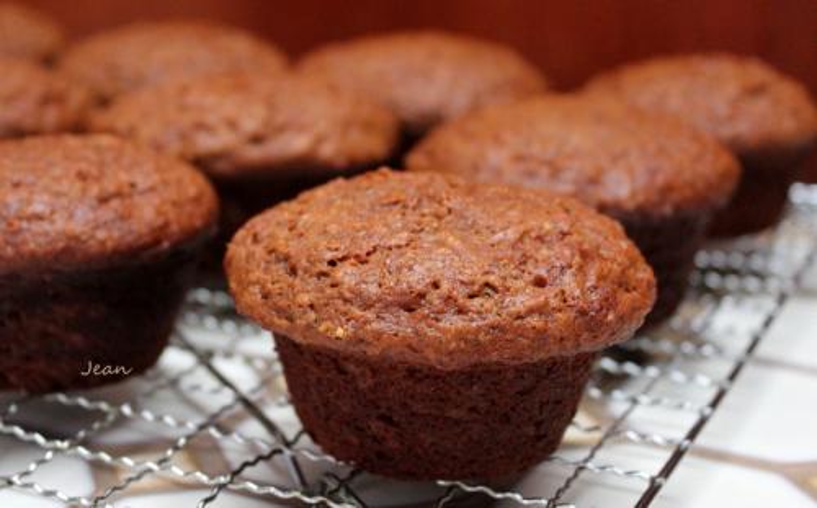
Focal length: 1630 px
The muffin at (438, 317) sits 29.5cm from the camera.
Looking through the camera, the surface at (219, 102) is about 41.2cm away.
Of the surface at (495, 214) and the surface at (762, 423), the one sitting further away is the surface at (762, 423).
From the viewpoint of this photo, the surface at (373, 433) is 31.6cm away.
